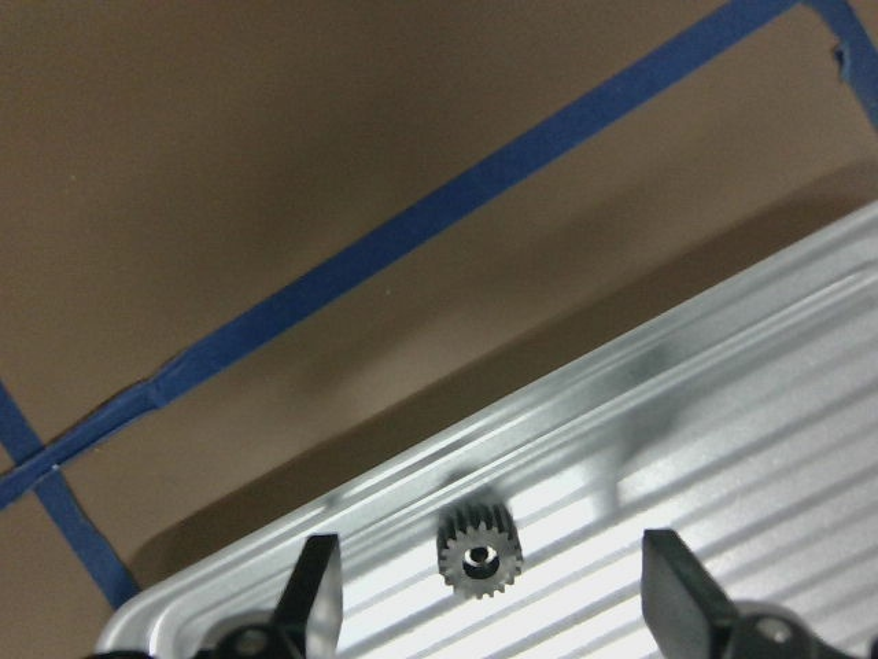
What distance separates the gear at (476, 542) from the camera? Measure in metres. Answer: Roughly 0.158 m.
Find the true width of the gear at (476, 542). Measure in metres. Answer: Roughly 0.021 m.
